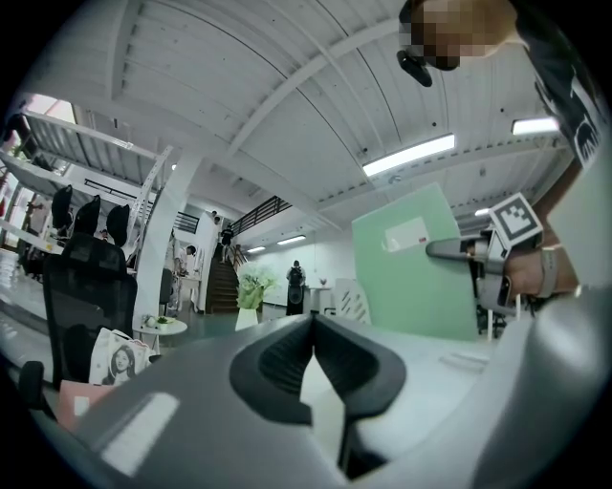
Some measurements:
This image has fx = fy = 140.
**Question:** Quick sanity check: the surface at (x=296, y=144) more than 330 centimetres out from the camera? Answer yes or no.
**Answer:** No

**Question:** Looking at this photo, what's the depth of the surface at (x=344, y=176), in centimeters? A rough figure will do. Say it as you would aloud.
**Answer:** Two hundred thirty centimetres

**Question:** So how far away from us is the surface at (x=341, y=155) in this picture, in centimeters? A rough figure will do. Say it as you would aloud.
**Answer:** One hundred ninety centimetres

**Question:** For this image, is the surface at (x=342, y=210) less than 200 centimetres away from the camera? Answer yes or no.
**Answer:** No

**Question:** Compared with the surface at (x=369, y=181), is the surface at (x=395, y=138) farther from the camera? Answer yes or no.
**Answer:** No

